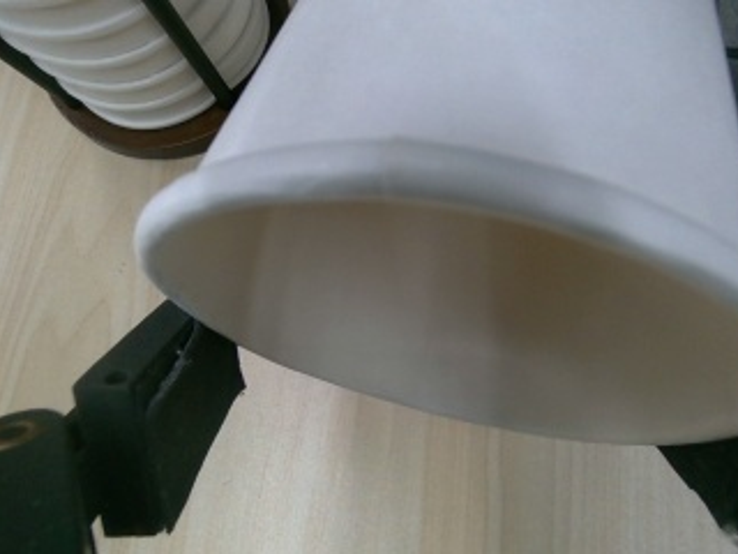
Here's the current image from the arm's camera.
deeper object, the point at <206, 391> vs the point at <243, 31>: point at <243, 31>
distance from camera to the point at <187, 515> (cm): 18
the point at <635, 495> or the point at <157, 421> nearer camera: point at <157, 421>
